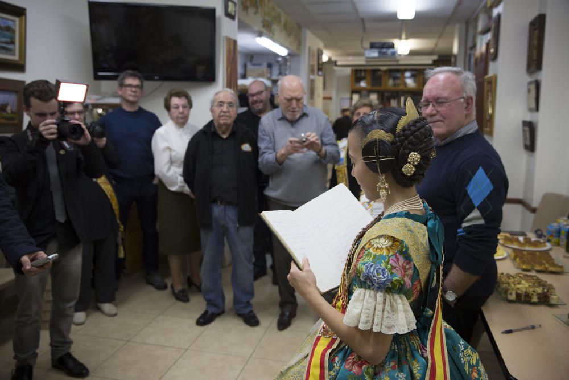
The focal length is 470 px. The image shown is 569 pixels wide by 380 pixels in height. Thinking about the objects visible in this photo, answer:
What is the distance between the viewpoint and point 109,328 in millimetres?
3312

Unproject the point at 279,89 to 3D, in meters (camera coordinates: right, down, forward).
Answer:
(-0.04, -0.73, 3.41)

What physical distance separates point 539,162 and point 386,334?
348cm

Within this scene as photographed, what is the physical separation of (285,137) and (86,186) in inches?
53.5

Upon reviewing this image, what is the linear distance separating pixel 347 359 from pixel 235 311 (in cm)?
240

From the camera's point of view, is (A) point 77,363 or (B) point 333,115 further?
(B) point 333,115

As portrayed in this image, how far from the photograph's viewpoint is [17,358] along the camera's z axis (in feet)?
8.02

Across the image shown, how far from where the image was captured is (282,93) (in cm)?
333

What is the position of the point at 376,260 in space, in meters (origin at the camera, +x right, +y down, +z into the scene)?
(0.22, 0.17, 1.12)

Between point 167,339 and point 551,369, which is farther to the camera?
point 167,339

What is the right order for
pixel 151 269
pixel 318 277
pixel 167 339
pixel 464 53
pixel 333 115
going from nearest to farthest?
pixel 318 277 → pixel 167 339 → pixel 151 269 → pixel 464 53 → pixel 333 115

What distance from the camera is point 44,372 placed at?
2.71 metres

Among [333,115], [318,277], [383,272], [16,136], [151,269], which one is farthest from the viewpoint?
[333,115]

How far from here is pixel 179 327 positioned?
3.34m

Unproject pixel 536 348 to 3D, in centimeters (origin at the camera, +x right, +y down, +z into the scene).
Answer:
(88, 55, 163)

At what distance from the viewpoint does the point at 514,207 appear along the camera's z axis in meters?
4.51

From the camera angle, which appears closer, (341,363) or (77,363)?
(341,363)

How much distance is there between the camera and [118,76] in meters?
4.32

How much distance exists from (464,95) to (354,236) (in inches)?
33.1

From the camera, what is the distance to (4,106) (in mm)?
3328

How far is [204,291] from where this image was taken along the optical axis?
3.46 meters

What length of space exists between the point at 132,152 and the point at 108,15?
1.34 metres

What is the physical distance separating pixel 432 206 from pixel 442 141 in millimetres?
293
